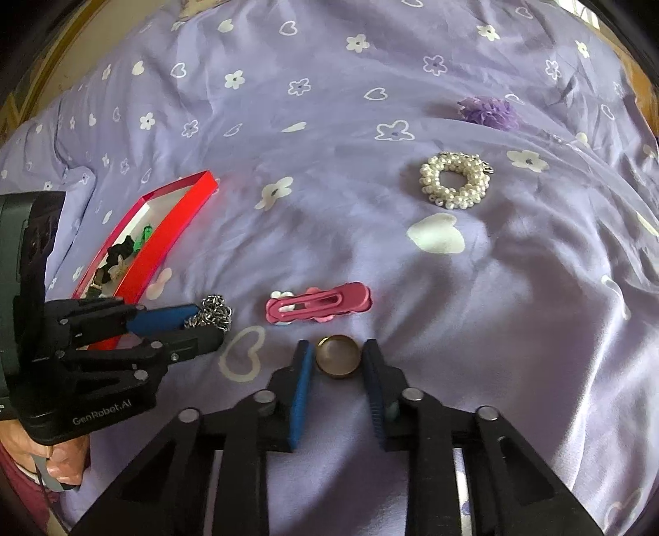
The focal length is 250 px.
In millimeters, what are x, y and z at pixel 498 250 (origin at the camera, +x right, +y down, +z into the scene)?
(101, -20, 132)

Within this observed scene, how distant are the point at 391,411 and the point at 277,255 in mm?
131

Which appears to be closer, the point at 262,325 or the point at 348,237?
the point at 262,325

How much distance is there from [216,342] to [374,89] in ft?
1.34

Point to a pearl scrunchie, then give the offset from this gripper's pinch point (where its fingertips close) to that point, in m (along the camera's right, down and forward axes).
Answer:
[453,179], offset (0.091, -0.117, 0.041)

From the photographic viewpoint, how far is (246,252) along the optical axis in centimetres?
18.7

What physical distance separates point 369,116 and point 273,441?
34.0 centimetres

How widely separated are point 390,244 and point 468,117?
22.5 centimetres

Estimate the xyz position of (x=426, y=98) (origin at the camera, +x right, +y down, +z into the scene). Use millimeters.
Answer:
(133, -267, 279)

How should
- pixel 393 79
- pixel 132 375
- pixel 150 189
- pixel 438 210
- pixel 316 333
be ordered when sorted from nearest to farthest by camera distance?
pixel 132 375
pixel 316 333
pixel 438 210
pixel 393 79
pixel 150 189

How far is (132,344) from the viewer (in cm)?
16.0

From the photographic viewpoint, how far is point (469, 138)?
0.20 m

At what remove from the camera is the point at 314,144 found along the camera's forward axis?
25.6 cm

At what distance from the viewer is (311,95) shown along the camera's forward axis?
347 mm

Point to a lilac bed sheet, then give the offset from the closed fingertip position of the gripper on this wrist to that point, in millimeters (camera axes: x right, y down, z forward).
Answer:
(371, 231), offset (23, -70, 33)

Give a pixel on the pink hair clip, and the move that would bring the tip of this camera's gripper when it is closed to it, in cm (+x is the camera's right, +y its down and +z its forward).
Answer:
[319,307], offset (-0.9, -2.4, 0.3)

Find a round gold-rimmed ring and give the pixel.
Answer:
(338, 357)

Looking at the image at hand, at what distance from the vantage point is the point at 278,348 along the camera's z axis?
0.13m

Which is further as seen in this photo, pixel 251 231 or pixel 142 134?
pixel 142 134

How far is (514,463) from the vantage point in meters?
0.04

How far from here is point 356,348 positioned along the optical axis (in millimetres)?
117
